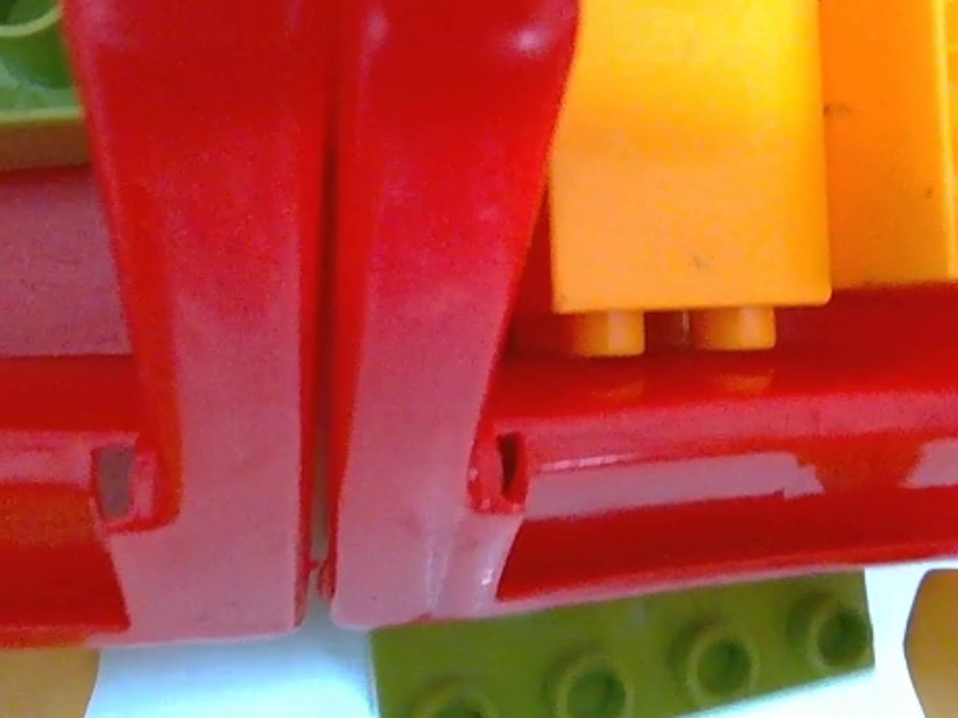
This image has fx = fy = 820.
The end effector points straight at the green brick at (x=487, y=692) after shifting 0.1 cm left and 0.5 cm down.
